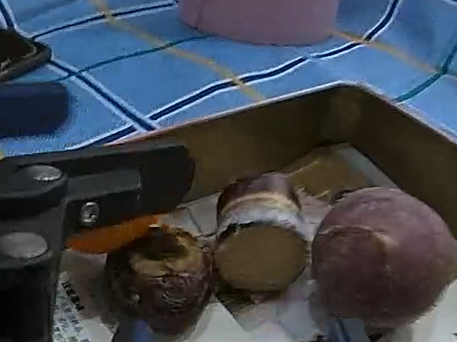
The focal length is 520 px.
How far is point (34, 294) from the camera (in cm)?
7.0
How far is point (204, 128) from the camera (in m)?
0.206
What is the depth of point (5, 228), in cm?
7.8
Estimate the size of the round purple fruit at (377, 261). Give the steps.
Real size ≈ 5.0 cm
Edge pixels: (329, 316), (427, 205)
Size in the image = √((427 − 329)² + (316 − 205)²) = 148 px
